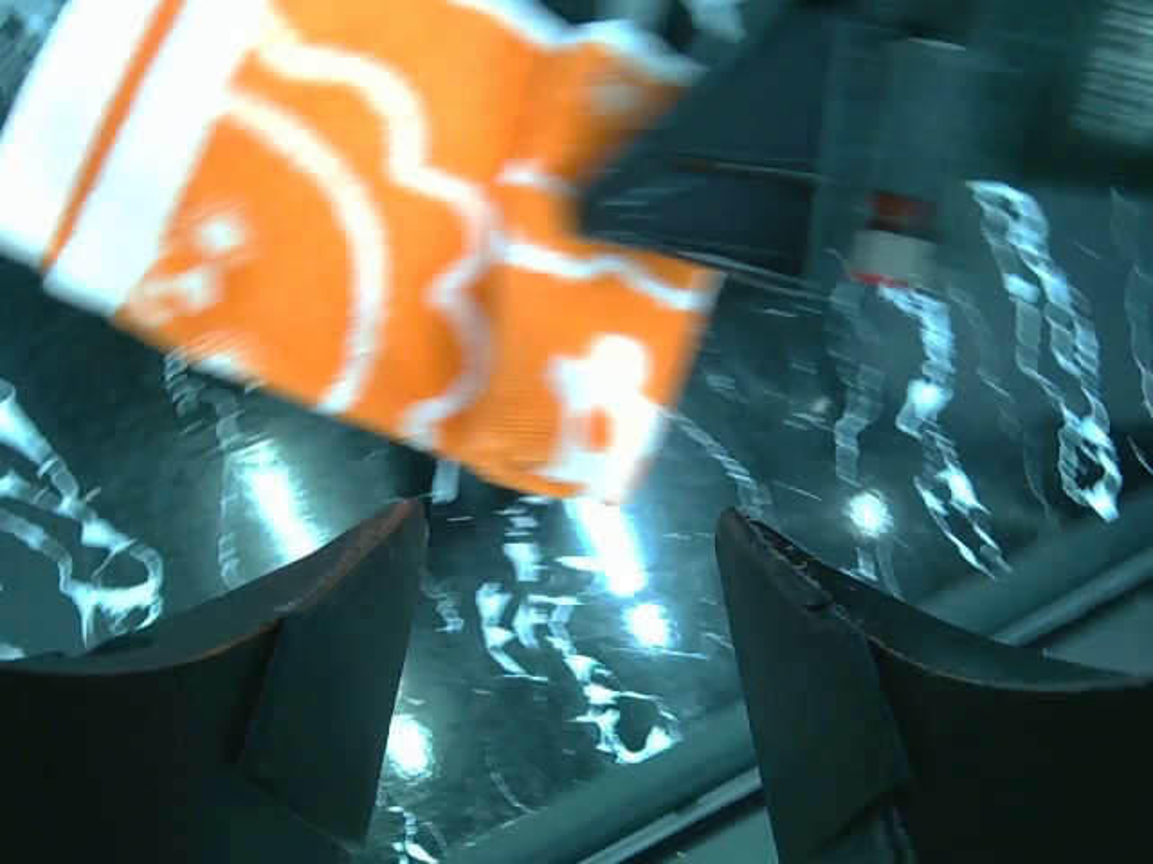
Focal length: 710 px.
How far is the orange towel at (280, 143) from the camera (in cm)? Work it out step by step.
Real size ≈ 19.5 cm
Edge pixels: (44, 51), (707, 309)
Size in the image = √((707 - 44)² + (309 - 51)²) = 711 px
Depth = focal length × real size / size in the image = 710 × 19.5 / 711 = 19.5 cm
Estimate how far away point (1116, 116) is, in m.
0.12
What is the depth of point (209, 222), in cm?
18.8
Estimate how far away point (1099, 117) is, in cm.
12.7
